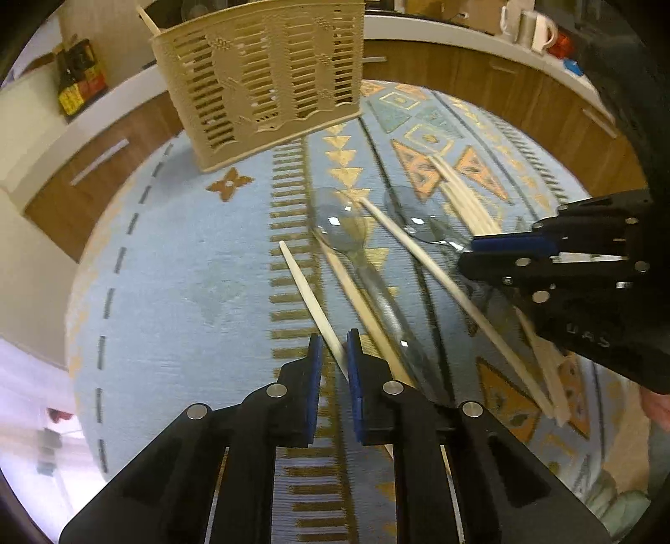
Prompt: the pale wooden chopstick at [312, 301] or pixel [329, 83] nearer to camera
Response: pale wooden chopstick at [312, 301]

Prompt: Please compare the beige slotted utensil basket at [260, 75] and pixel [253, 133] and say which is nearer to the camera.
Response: beige slotted utensil basket at [260, 75]

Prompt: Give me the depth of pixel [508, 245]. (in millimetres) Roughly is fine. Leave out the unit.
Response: 114

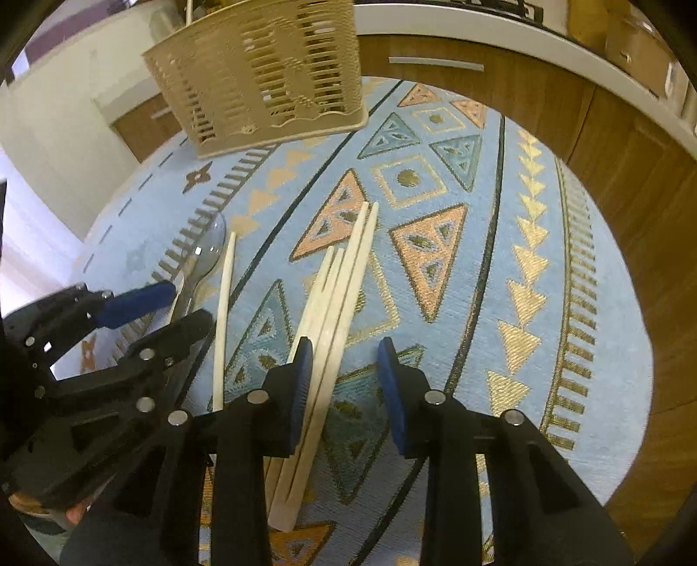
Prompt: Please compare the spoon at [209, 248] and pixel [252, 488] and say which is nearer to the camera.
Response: pixel [252, 488]

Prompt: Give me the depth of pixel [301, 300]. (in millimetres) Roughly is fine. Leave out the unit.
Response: 148

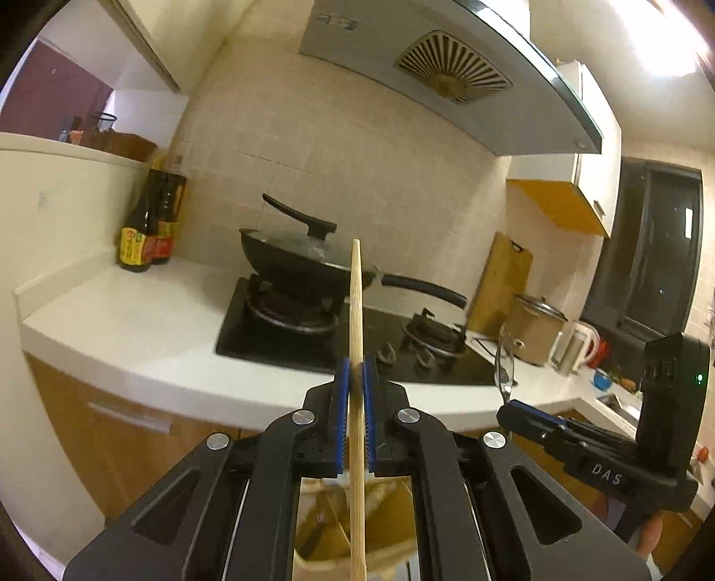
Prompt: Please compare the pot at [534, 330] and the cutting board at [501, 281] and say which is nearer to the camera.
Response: pot

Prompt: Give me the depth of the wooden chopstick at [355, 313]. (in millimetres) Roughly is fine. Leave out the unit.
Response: 155

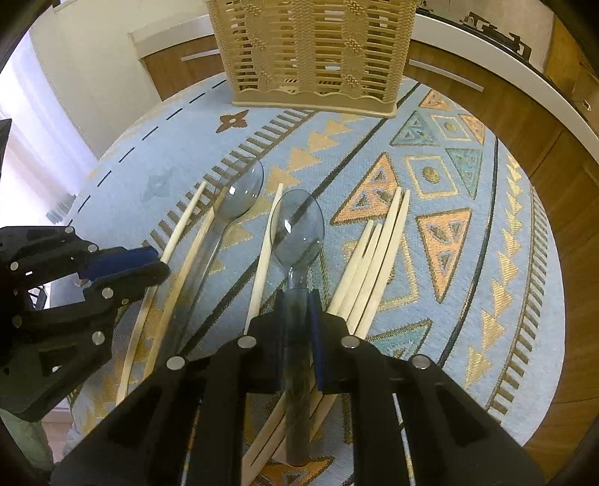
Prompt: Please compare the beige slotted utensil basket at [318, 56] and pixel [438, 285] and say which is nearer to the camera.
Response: pixel [438, 285]

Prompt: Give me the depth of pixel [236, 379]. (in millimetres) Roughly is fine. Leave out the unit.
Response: 61

